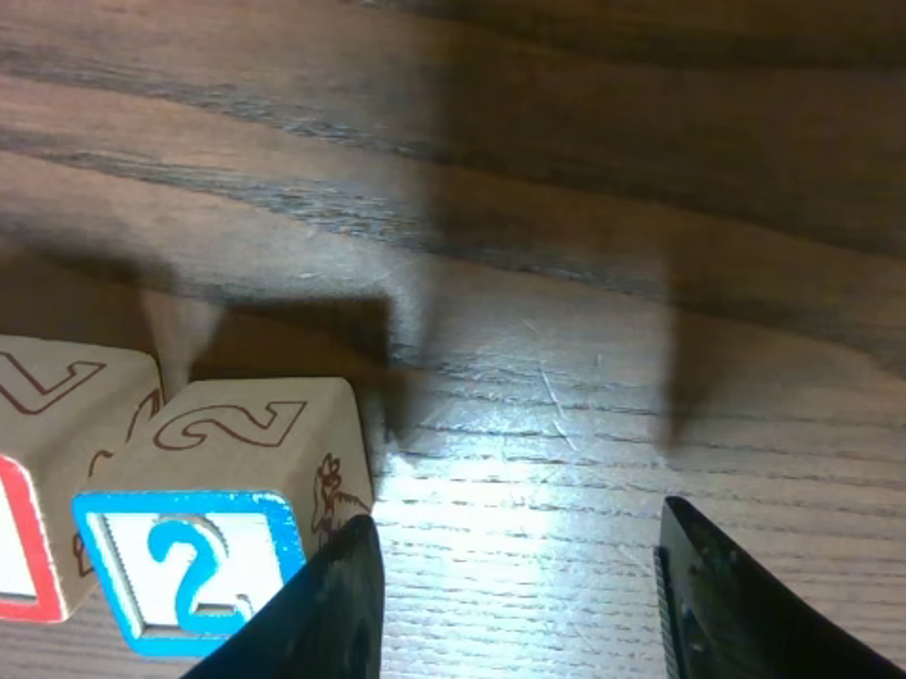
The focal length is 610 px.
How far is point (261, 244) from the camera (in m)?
0.094
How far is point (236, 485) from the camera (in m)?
0.080
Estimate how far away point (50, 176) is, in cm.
9.1
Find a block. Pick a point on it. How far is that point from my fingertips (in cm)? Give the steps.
Where the fingertips would meet: at (502, 561), depth ~ 9.5 cm
Block: at (25, 406), depth ~ 8.4 cm
Forward = object depth - fingertip depth = 8.4 - 9.5 = -1.1 cm
Right of the fingertips ~ -6.6 cm
Down from the fingertips ~ -2.5 cm
Straight-line distance = sqrt(forward**2 + right**2 + down**2) = sqrt((-1.1)**2 + (-6.6)**2 + (-2.5)**2) = 7.1 cm
